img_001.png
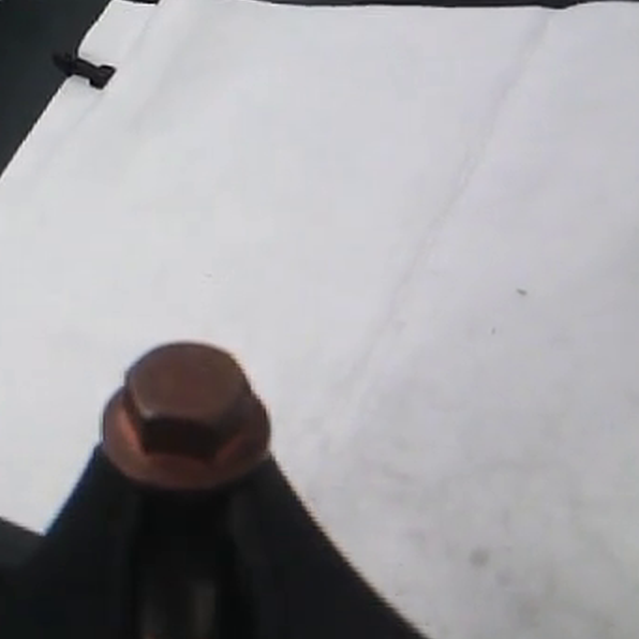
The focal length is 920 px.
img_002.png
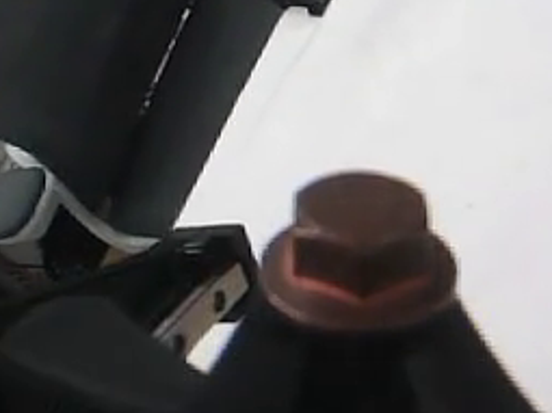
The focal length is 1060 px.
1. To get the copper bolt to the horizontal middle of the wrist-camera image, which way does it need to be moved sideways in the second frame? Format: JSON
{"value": "left"}
